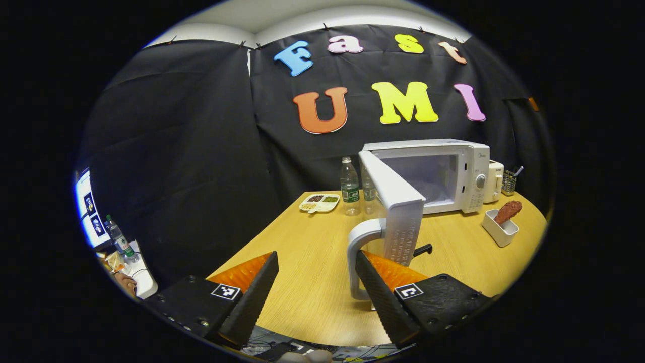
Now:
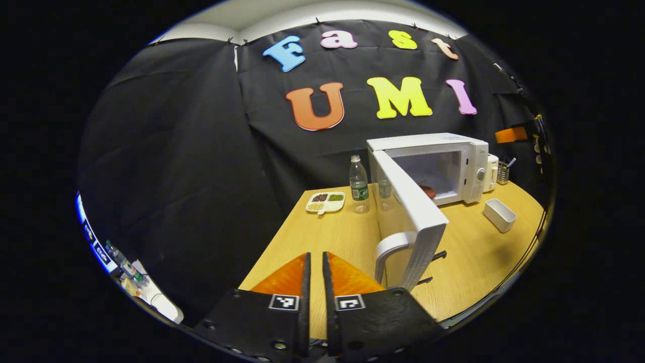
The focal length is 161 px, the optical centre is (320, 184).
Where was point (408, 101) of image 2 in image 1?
[413, 106]
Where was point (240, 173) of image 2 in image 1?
[244, 170]
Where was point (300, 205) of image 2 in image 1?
[295, 204]
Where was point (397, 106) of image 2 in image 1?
[401, 111]
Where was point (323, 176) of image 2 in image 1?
[324, 179]
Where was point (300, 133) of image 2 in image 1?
[304, 136]
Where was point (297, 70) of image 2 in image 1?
[304, 74]
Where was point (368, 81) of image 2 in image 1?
[373, 86]
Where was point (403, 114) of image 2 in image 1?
[407, 120]
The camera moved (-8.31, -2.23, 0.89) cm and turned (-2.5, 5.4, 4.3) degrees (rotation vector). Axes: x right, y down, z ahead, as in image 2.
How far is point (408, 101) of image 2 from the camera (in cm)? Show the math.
Match in image 1: (413, 106)
Lens distortion: too large to triangulate
Depth ≈ 69.1 cm
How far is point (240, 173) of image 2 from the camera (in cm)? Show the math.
Match in image 1: (244, 170)
Lens distortion: too large to triangulate
Depth ≈ 75.1 cm
